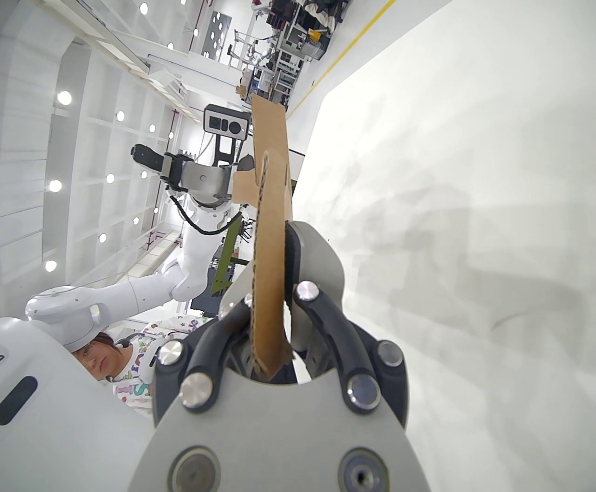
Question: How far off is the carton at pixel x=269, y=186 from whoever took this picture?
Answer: 97 mm.

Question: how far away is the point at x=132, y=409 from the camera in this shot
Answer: 375 mm.

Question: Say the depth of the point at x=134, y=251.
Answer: 5603 mm.

